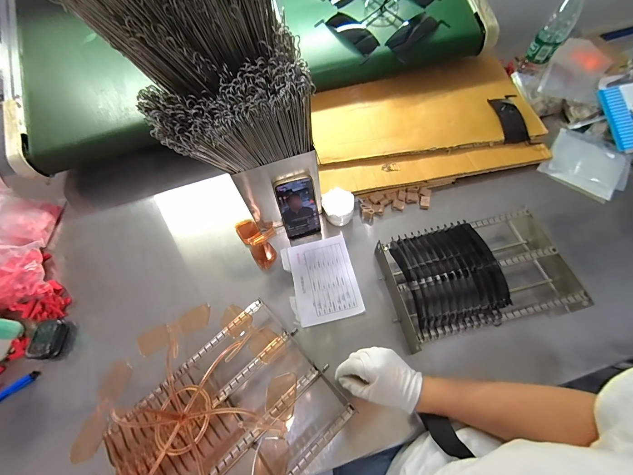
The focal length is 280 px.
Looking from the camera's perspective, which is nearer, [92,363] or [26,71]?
[92,363]

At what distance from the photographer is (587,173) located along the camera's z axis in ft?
2.07

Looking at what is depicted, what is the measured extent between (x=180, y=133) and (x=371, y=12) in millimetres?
699

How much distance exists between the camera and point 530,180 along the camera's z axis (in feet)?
2.19

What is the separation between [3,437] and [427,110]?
110.4cm

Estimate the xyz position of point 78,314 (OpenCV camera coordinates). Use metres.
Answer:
(-0.504, 0.163, 0.586)

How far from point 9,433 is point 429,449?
70.9 cm

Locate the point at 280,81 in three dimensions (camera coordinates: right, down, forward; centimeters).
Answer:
(-4.7, -20.4, 36.3)

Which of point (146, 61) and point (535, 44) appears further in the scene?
point (535, 44)

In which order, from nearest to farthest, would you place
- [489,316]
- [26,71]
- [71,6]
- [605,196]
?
[71,6]
[489,316]
[605,196]
[26,71]

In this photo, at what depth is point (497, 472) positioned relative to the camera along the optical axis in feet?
0.77

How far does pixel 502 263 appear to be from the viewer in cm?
50.9

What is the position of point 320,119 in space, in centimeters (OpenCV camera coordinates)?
(1.1, -30.7, 72.0)

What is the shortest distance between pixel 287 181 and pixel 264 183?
0.09 metres

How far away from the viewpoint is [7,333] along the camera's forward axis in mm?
531

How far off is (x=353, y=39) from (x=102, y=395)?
98.1 cm

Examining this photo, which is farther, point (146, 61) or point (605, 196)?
point (605, 196)

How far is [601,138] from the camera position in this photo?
0.68 metres

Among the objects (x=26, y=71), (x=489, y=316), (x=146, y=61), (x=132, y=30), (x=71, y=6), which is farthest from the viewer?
(x=26, y=71)

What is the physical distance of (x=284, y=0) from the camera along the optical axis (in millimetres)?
779

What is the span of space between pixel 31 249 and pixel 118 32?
59.7 cm

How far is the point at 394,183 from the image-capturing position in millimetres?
639

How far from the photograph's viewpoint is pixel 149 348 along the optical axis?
20.39 inches
